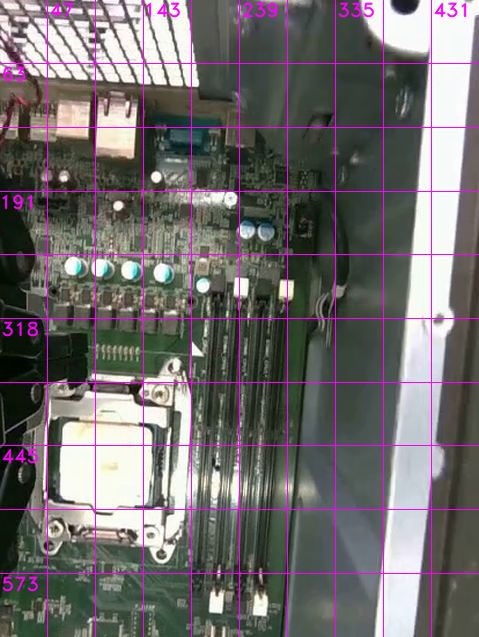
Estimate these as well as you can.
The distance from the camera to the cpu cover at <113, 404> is 21.6 cm.
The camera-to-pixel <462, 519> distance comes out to 7.2 cm.
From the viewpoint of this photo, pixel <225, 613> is 22.6 cm away.
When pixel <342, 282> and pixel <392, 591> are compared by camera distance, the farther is pixel <342, 282>.
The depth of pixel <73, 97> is 19.0 cm.
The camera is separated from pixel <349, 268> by 16.6 cm.
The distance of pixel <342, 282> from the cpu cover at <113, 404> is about 12.0 cm.
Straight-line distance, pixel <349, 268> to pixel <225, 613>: 18.3 cm.
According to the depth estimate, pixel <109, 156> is 19.1 cm from the camera.
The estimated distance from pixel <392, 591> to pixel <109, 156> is 18.0 cm.
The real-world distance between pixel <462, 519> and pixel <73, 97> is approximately 20.0 cm.
